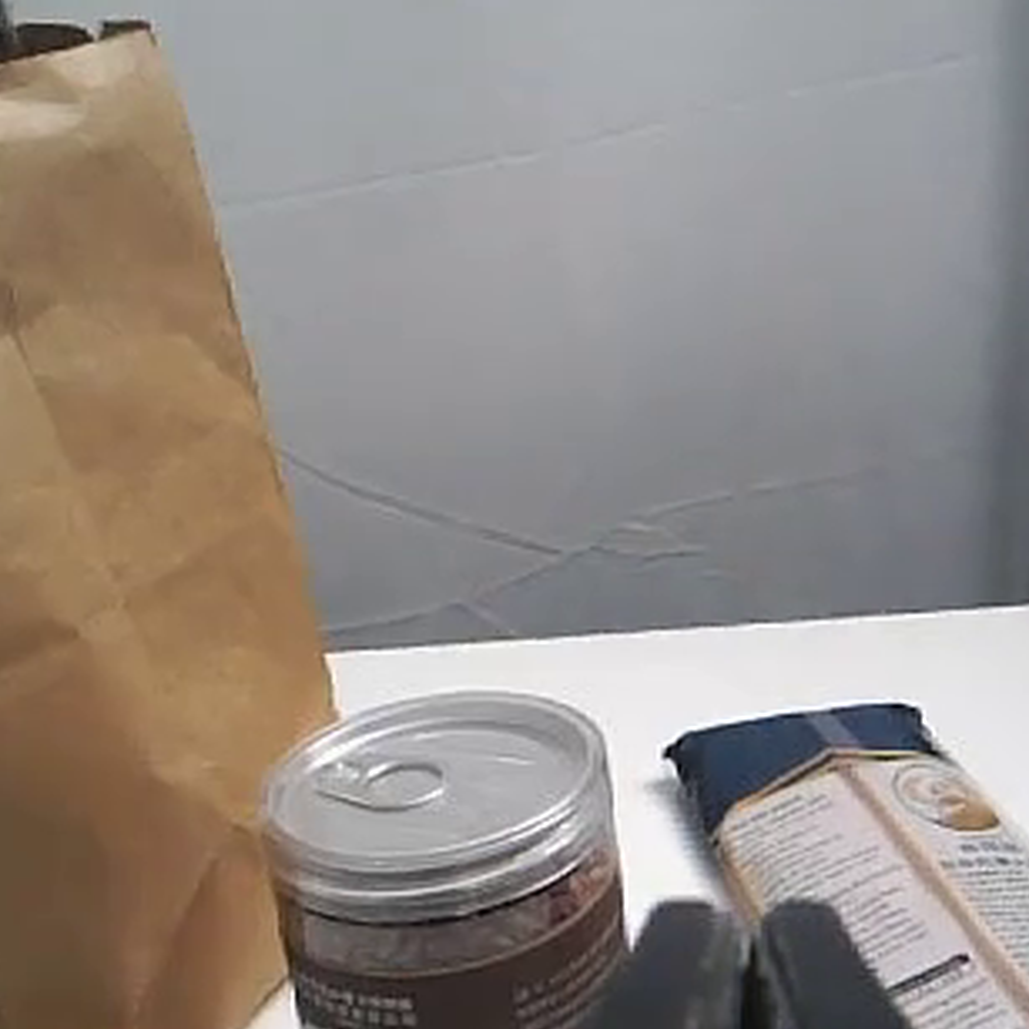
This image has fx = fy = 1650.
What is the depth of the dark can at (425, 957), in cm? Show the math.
True size: about 7.2 cm
Opposite edges: (294, 982), (621, 922)
Apparent size = sqrt((621 - 294)^2 + (982 - 922)^2) = 332 px
Distance = focal length * true size / apparent size = 1650 * 7.2 / 332 = 35.8 cm
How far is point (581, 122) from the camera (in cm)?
93.0
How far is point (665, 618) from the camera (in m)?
1.045
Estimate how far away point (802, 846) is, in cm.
53.1
